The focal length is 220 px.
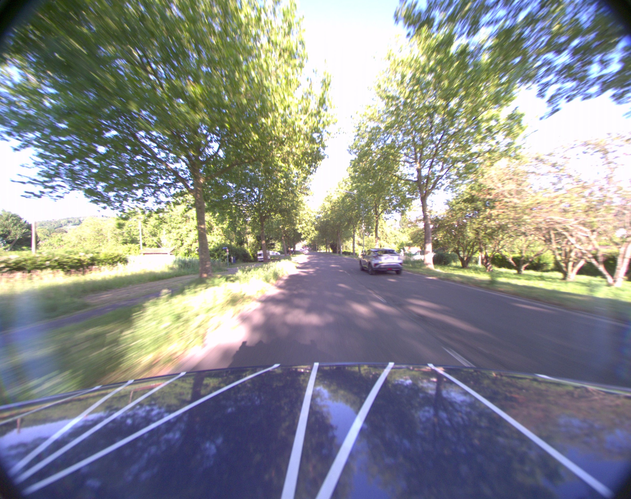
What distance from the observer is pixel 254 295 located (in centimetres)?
766

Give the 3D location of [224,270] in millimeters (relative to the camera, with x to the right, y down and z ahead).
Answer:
(-11965, 2316, 28587)

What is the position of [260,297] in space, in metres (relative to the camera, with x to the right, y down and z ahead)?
(-1.96, 1.60, 7.79)

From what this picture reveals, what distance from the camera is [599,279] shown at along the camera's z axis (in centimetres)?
1550

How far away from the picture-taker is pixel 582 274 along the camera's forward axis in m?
19.5

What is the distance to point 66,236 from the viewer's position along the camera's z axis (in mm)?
51903

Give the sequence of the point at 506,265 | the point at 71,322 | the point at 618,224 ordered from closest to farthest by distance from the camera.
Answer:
the point at 71,322 < the point at 618,224 < the point at 506,265

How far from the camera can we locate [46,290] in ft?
43.4

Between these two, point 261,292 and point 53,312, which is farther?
point 53,312

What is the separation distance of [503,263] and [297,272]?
88.2 ft

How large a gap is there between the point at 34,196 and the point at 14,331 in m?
5.06

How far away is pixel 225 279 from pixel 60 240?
77867 mm

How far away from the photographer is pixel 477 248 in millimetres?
26280

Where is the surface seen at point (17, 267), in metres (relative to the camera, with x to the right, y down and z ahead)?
(-21.20, 1.10, 15.72)

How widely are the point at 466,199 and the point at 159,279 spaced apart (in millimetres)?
30001

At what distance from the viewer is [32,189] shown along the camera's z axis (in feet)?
29.2

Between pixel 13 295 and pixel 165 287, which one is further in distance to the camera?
pixel 165 287

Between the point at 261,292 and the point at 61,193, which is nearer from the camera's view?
the point at 261,292

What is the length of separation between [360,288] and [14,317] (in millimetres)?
13319

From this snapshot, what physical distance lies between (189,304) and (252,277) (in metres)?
4.29

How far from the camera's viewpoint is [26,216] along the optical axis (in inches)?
2559

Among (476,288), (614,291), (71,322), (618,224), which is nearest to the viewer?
(476,288)

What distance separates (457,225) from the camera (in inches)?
947
